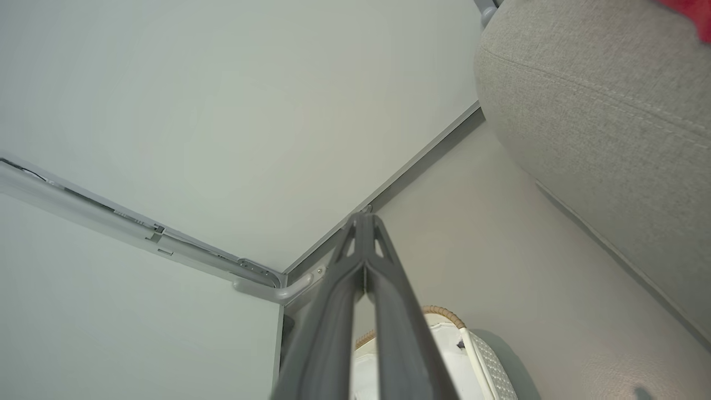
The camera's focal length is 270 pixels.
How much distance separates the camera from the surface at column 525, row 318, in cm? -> 44.5
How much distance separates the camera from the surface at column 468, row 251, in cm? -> 58.3
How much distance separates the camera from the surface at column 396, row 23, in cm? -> 56.1
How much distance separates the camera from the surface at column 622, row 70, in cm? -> 18.3
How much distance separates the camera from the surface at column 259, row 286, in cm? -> 83.8
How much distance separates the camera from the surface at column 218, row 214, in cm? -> 80.1
